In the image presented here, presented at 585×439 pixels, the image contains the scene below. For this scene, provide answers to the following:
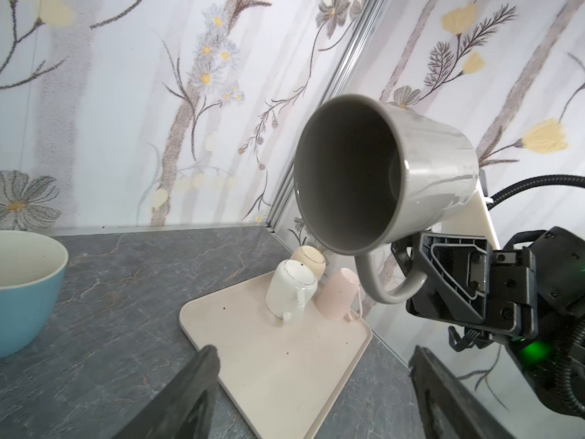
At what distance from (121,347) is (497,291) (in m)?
0.43

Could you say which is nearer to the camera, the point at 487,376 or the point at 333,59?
the point at 487,376

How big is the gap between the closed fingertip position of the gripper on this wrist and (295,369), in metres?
0.39

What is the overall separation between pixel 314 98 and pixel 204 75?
0.35m

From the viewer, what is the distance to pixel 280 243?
0.80m

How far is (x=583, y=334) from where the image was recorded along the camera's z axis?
0.615 ft

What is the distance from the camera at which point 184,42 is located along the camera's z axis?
47.2 cm

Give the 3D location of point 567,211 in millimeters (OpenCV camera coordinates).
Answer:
(585, -15, 461)

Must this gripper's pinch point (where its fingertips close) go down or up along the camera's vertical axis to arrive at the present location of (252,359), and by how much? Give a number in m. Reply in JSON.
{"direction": "down", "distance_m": 0.161}

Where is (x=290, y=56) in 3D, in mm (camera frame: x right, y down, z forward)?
(-1, -393, 631)

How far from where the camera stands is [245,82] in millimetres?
592

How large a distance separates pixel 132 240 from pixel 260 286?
26.6 centimetres

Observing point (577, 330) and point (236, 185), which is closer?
point (577, 330)

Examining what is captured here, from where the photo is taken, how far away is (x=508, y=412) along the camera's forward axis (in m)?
0.53

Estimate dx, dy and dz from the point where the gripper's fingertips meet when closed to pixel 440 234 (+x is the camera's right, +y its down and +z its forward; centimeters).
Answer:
(10.6, -3.9, 8.6)

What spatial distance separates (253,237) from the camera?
0.74 metres

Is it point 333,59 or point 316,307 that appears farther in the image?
point 333,59

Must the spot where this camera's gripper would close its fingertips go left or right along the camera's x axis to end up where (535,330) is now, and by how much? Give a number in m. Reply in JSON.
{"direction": "right", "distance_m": 0.167}

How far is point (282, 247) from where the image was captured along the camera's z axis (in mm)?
777

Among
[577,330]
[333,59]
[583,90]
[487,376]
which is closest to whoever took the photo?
[577,330]

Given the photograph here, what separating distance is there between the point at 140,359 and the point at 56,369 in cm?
7.7

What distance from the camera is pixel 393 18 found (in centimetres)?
66.3

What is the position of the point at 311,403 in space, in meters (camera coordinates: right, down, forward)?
(0.031, 0.271, 0.388)

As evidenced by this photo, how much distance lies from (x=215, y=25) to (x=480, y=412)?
61.6 cm

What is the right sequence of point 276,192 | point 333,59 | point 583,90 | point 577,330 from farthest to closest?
point 276,192, point 333,59, point 583,90, point 577,330

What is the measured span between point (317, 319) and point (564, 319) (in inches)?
17.06

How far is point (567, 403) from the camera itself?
0.624 ft
